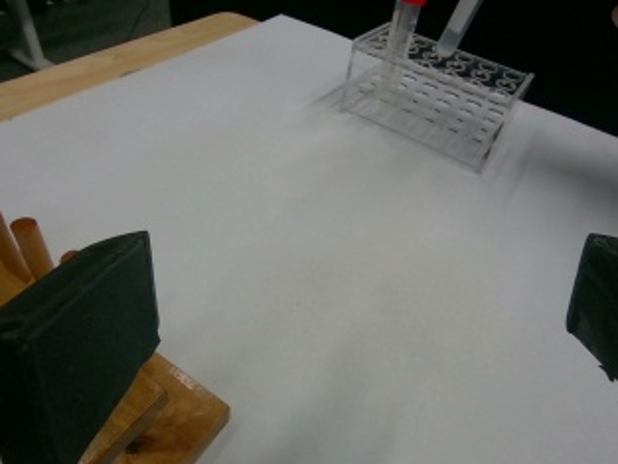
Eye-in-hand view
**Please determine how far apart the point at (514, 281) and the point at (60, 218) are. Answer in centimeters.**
Roughly 31.7 centimetres

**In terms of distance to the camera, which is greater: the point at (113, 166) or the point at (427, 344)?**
The point at (113, 166)

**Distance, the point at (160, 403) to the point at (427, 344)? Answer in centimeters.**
Roughly 17.1 centimetres

